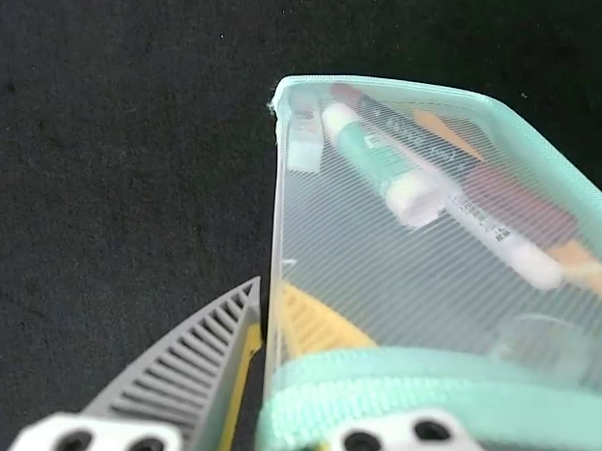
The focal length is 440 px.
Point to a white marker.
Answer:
(501, 239)

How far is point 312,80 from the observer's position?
0.231 metres

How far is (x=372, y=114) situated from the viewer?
0.740 ft

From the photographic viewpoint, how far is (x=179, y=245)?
250mm

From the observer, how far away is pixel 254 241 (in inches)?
9.85

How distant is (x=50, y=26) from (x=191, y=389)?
225mm

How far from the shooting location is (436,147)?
21.9 cm

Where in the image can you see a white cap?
(415, 198)

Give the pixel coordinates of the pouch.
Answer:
(337, 265)

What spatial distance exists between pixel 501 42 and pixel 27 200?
26.9cm

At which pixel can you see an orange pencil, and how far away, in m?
(444, 129), 0.224 m

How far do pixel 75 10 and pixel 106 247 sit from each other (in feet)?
0.418

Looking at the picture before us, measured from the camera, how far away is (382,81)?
231 mm

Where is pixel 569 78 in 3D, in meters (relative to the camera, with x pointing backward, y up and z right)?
(-0.233, 0.077, 0.140)

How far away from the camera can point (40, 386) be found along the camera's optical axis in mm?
269

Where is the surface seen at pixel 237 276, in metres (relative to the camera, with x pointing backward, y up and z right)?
(-0.256, -0.030, -0.037)

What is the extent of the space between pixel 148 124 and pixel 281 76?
0.077 metres

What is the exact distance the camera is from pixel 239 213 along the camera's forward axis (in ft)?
0.806
